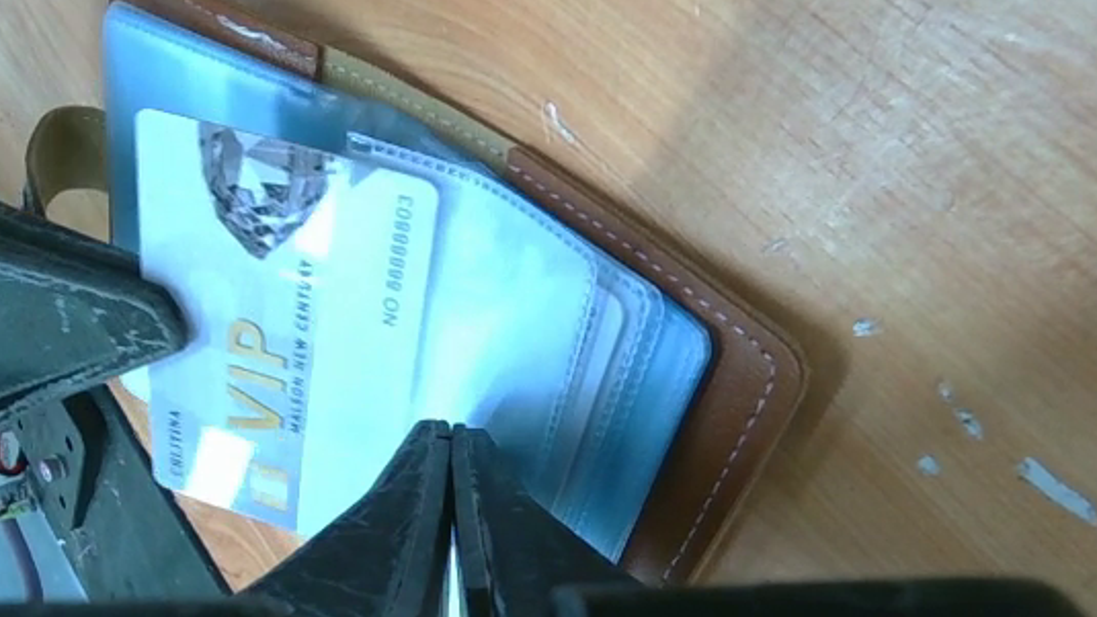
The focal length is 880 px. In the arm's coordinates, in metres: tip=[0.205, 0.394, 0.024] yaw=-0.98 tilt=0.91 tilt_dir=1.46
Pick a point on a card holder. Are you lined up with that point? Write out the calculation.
Card holder: at (749, 382)
Going straight down, the gripper lands at: (493, 416)
Gap right in the picture ≈ 0.050 m
Gap up in the picture ≈ 0.022 m
Picture right, in the arm's axes = (cos(yaw), sin(yaw)) = (cos(-0.98), sin(-0.98)) = (0.557, -0.830)
Picture up, in the arm's axes = (-sin(yaw), cos(yaw)) = (0.830, 0.557)
Move = gap right × picture right + gap up × picture up = 0.050 × (0.557, -0.830) + 0.022 × (0.830, 0.557) = (0.046, -0.029) m
Target = tip + move = (0.205, 0.394) + (0.046, -0.029) = (0.251, 0.365) m
Distance to move = √(0.046² + (-0.029)²) = 0.054 m
Lined up (within 0.02 m)? 0.054 ≥ 0.02, so no
